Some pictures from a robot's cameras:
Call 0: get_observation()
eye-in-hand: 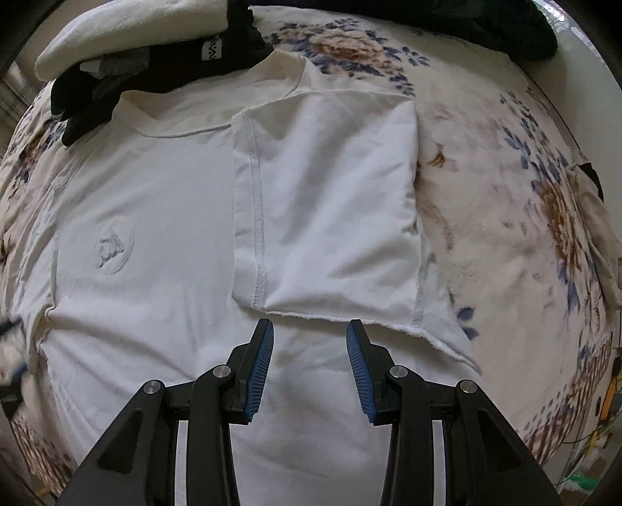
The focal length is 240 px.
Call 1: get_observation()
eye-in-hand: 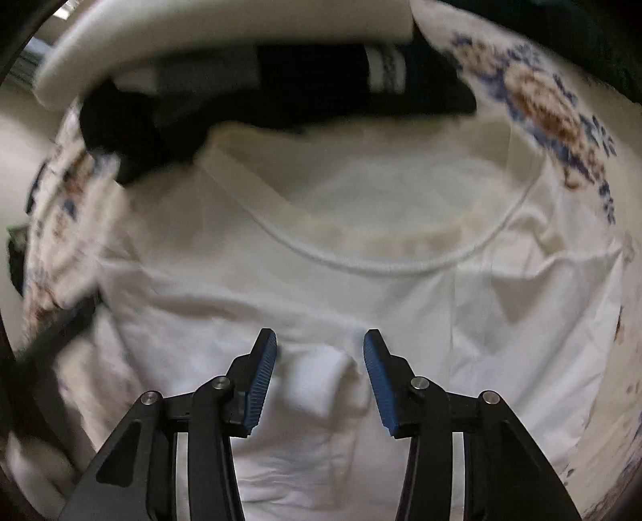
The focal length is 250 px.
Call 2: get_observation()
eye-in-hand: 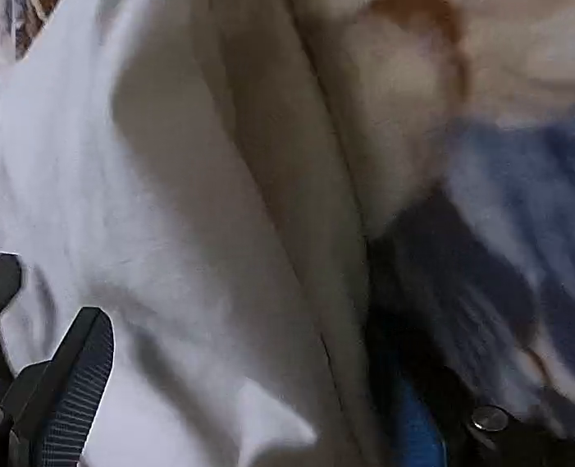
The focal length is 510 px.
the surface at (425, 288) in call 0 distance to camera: 12 cm
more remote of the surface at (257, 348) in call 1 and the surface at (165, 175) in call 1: the surface at (165, 175) in call 1
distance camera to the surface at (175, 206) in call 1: 13 cm
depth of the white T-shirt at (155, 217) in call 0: 14 cm
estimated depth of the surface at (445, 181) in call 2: 8 cm
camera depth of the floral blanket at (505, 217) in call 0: 16 cm
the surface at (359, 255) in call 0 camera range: 13 cm
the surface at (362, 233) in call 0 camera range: 13 cm
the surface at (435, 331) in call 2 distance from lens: 9 cm
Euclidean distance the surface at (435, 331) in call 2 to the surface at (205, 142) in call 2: 5 cm
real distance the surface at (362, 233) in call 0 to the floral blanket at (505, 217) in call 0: 15 cm
